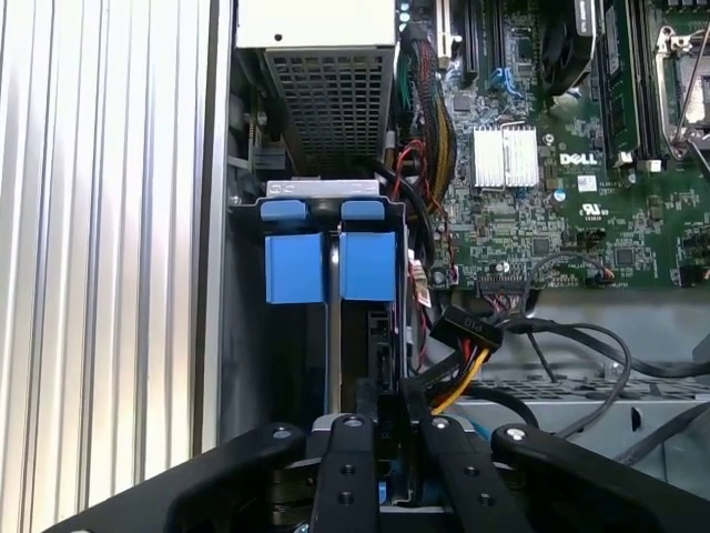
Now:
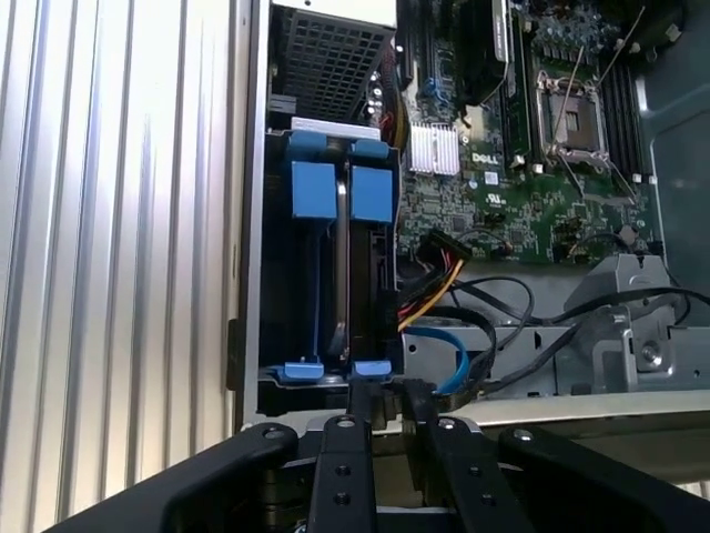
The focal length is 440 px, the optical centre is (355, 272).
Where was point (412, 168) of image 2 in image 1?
[476, 183]
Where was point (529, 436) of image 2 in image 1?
on the gripper
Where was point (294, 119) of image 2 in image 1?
[270, 183]
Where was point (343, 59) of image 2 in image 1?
[345, 88]
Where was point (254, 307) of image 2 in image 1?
[213, 424]
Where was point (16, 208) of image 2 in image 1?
[85, 262]
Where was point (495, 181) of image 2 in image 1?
[592, 187]
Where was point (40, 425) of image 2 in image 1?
[113, 466]
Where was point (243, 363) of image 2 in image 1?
hidden
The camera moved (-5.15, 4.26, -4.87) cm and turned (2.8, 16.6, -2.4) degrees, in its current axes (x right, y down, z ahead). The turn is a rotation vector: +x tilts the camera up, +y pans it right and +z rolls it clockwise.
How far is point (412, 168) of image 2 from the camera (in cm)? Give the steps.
Same point in image 1: (476, 183)
Lens distortion: small
With the camera's turn undone = (476, 183) rotated by (-2.8, -16.6, 2.4) degrees = (348, 210)
Parallax in x = 348 − 412 = -64 px
Pixels from centre = 348 − 355 = -7 px
Depth = (focal length × move right − pixels from centre × move ahead) ÷ parallax = (440 × (-5.15) − (-7) × (-4.87)) ÷ (-64) = (-2266 − 34.09) ÷ (-64) = -2300.09 ÷ (-64) = 35.9 cm
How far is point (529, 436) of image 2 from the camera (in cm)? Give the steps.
Same point in image 1: it moves with the camera, so can't triangulate
Depth ≈ 10.9 cm
